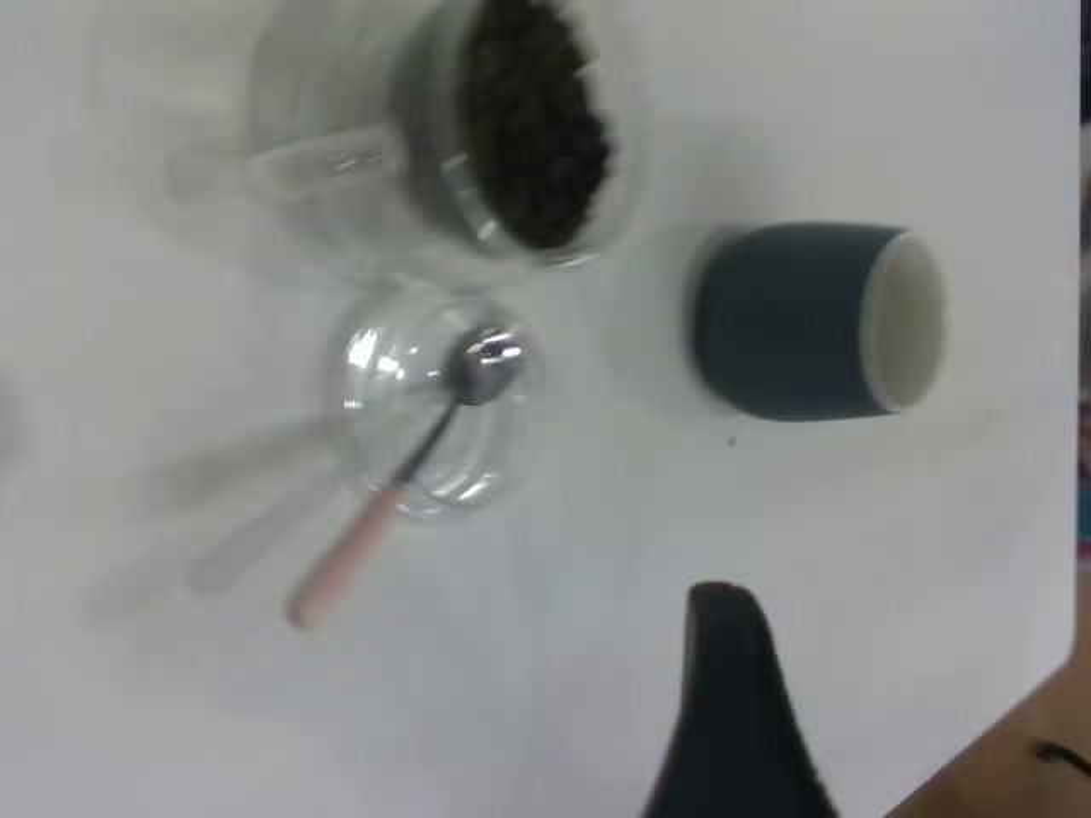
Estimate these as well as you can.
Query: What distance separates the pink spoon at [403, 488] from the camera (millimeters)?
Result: 381 millimeters.
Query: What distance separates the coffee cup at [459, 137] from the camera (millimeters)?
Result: 290 millimeters.
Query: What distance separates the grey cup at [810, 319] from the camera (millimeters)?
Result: 437 millimeters.
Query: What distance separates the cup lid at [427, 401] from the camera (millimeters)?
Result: 385 millimeters.
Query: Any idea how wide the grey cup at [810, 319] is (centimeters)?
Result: 11.6 centimeters.
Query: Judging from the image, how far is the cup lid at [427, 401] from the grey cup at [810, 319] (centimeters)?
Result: 16.6 centimeters.
